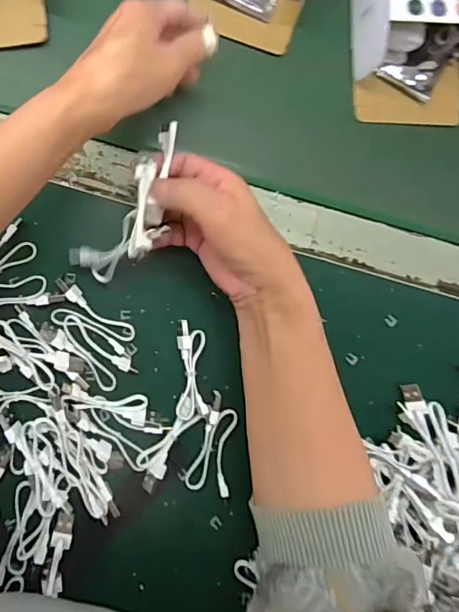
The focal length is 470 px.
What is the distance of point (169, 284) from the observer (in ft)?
1.218

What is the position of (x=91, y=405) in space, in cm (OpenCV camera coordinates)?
(-10.7, 7.1, 35.8)

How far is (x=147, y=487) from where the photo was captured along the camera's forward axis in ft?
1.227

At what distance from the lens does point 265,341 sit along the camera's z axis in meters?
0.334

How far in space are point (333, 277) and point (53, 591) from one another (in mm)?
312

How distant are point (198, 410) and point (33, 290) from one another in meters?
0.154

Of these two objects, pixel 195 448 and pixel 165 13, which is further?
pixel 195 448

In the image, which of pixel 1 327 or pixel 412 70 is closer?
pixel 1 327

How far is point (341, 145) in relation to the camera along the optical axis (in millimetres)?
615

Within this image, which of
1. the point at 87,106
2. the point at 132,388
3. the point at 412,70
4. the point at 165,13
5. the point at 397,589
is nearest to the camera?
the point at 87,106

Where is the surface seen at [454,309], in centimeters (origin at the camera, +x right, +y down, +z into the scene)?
(17.6, -0.6, 43.5)

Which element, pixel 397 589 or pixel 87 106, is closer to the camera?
pixel 87 106

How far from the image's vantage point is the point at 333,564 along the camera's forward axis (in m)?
0.341

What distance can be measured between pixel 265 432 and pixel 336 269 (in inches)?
5.74

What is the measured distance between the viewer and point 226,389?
0.394 metres

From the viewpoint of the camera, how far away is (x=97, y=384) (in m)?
0.362

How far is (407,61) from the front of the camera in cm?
42.2

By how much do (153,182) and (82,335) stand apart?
13.0 cm

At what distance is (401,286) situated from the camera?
0.420 meters

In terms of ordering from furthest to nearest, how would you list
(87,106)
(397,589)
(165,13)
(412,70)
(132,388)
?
1. (412,70)
2. (132,388)
3. (397,589)
4. (165,13)
5. (87,106)

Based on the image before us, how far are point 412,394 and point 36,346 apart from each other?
297mm

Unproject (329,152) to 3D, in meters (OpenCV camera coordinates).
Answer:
(0.126, -0.210, 0.625)

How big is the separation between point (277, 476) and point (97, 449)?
0.129 m
